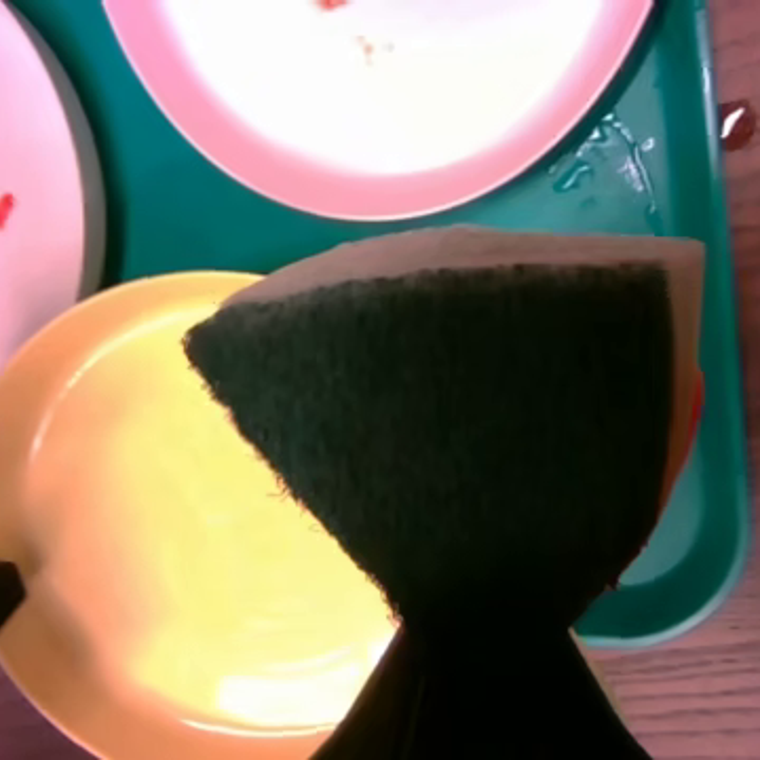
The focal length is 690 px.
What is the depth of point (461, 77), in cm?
21.7
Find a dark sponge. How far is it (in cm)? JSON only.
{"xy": [446, 397], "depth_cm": 6.0}
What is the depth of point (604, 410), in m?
0.061
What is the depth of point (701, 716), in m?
0.254
